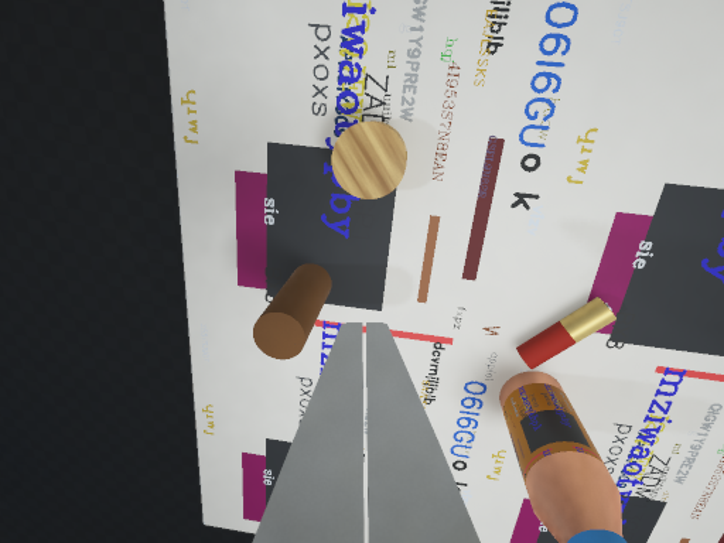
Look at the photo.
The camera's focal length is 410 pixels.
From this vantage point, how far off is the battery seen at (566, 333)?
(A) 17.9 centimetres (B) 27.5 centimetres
B

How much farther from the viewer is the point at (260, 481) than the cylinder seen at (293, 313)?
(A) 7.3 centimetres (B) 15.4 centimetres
B

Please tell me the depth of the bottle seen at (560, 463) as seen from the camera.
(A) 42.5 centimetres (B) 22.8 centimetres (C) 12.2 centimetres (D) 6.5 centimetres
B

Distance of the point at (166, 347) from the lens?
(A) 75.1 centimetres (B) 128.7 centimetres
B

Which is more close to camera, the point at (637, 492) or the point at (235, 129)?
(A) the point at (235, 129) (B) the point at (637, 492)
A

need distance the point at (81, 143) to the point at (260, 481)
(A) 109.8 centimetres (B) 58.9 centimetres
A

